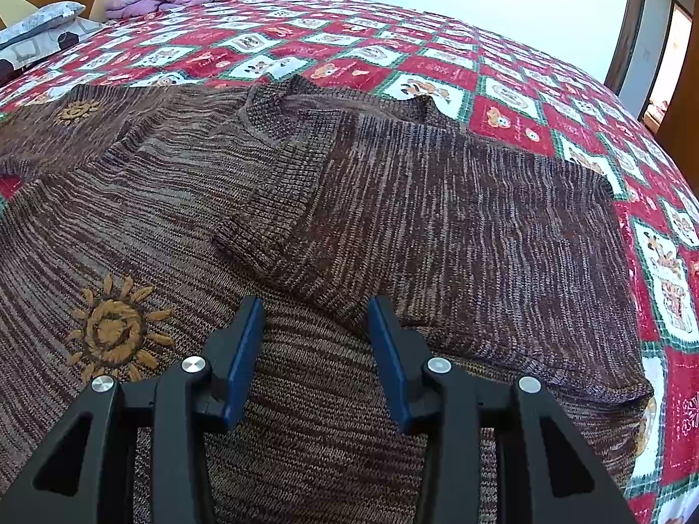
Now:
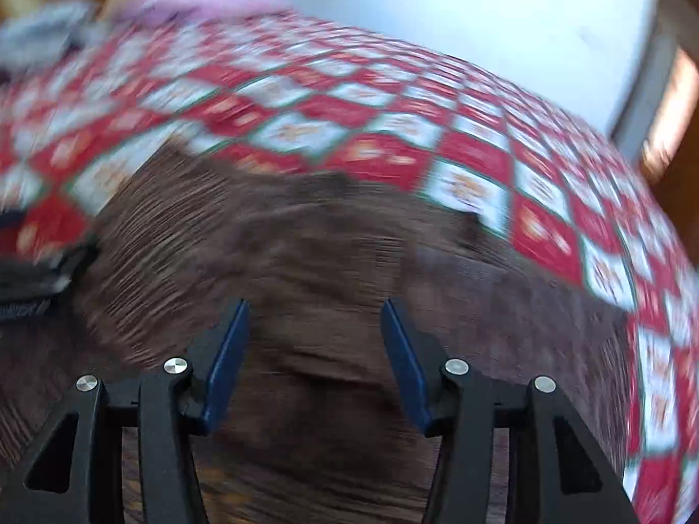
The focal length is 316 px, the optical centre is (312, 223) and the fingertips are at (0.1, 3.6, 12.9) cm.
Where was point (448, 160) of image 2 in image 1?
[409, 73]
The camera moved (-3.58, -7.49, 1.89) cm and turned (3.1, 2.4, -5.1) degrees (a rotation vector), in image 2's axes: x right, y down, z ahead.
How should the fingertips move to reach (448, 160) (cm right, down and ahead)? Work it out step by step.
Same point in image 1: (409, 73)
Lens distortion: too large to triangulate
Depth by eye ≈ 30.8 cm
Right of the camera ≈ 14.3 cm
Down from the camera ≈ -6.6 cm
From the fingertips = (right, down, depth) − fingertips = (14.3, -6.6, 30.8) − (0.1, 3.6, 12.9) = (14.2, -10.2, 17.9) cm
Between the fingers? no
